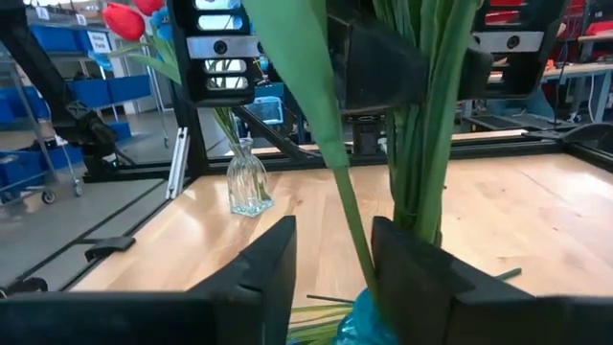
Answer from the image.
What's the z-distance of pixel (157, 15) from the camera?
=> 0.357 m.
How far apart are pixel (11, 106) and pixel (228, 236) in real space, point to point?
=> 3.336 m.
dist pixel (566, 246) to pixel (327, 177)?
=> 0.358 m.
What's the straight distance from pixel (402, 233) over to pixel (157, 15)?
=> 0.391 m.
